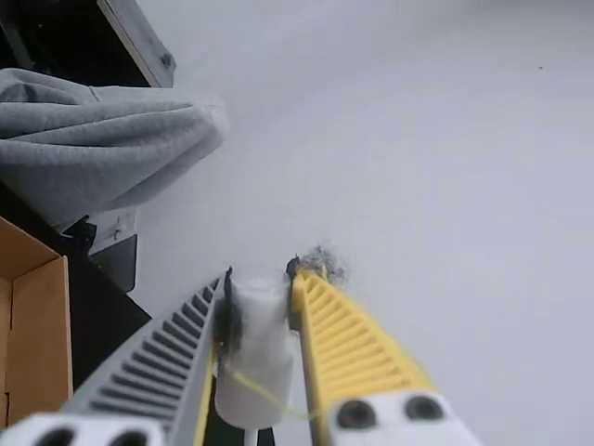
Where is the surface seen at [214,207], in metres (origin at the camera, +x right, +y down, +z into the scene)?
(-0.218, -0.027, 1.269)

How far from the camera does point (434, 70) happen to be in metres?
1.09

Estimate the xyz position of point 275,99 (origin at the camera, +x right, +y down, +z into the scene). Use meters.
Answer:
(-0.040, -0.384, 1.389)

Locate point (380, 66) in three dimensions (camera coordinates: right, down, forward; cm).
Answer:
(26.5, -42.8, 120.8)

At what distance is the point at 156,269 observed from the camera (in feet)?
4.15

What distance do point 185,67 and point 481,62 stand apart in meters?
1.18

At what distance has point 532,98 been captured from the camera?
2.974ft

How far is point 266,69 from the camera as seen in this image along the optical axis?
150.1cm

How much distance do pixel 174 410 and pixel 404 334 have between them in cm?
74.6

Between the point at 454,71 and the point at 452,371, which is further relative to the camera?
the point at 454,71

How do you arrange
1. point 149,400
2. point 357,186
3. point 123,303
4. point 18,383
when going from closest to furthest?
point 149,400 → point 18,383 → point 123,303 → point 357,186

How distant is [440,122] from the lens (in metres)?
0.99

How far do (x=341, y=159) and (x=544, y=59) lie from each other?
0.50 meters

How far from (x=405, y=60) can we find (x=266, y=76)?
1.672 ft

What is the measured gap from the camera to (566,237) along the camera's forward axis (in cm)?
72.1

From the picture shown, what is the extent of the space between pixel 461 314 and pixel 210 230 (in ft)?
2.38

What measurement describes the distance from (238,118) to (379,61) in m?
0.49

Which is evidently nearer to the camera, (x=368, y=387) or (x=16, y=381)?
(x=368, y=387)

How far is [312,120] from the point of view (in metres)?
1.24

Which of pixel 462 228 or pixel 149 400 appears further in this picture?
pixel 462 228

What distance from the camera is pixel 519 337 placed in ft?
2.21

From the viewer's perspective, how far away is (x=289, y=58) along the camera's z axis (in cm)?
147.1

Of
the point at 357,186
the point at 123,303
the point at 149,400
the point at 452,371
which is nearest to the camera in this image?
the point at 149,400
